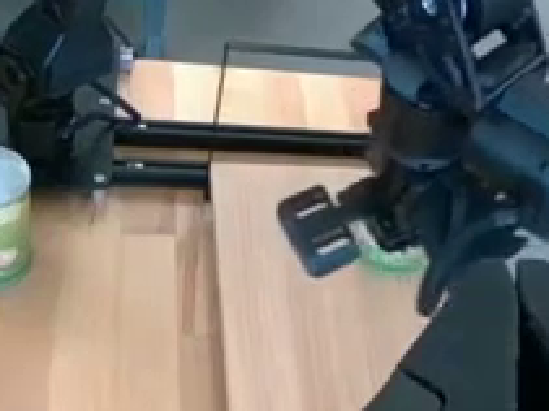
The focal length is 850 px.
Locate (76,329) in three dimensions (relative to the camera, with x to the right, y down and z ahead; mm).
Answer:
(-154, 98, 718)

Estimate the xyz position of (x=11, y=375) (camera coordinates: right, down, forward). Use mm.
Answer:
(-193, 127, 682)

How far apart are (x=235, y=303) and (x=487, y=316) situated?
2.035ft

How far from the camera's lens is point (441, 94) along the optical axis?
17.64 inches

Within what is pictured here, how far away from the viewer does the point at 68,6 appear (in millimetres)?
675

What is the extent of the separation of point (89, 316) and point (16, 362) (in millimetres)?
66

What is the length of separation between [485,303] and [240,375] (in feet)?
1.891

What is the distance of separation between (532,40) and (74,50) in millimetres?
411

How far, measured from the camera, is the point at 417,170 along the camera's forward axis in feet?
1.637

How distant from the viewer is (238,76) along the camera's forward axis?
3.187 ft

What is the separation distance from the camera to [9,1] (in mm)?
2382

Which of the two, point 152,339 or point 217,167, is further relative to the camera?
point 217,167

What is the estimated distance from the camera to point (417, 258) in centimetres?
75.7

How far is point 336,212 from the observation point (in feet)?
1.787

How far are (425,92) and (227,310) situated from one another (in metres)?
0.305

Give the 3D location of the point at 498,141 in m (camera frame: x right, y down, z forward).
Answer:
(0.119, -0.034, 0.433)

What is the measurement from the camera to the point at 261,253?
0.739 m

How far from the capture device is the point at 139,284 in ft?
2.484
